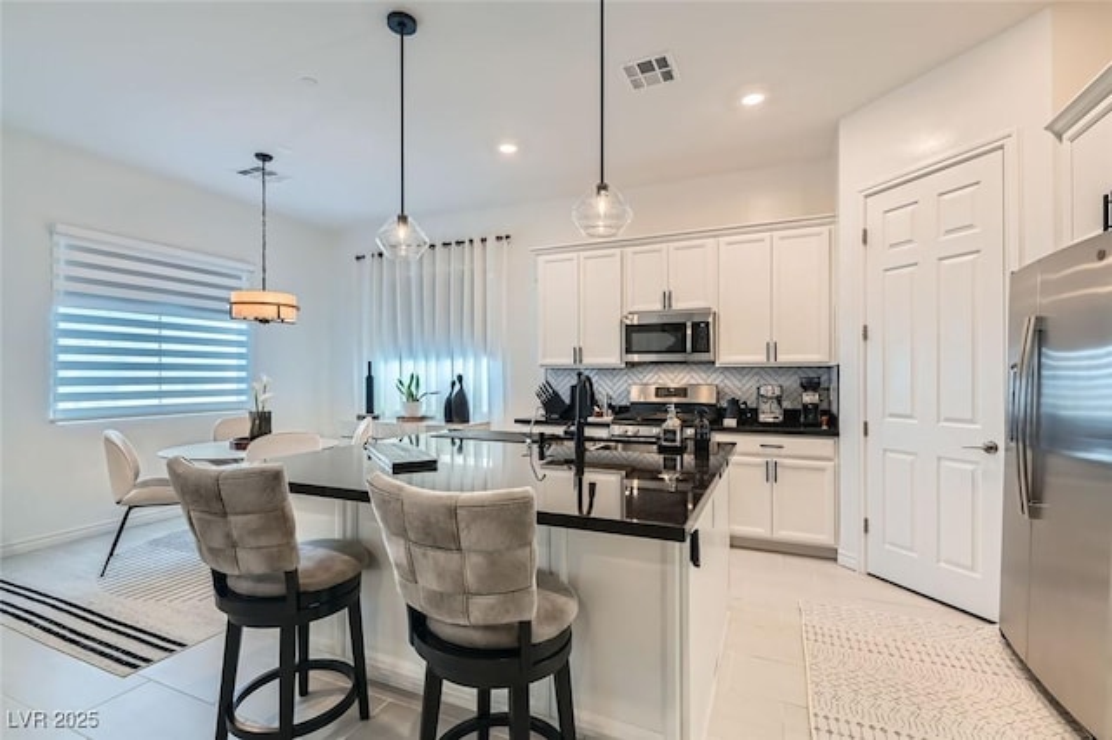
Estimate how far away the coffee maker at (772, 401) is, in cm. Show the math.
Edge pixels: (770, 383), (770, 423)
Real span: about 31.8 cm
Span in the image = 423 - 383 = 40 px
Focal length: about 520 px
Depth = focal length * real span / span in the image = 520 * 31.8 / 40 = 413.4 cm
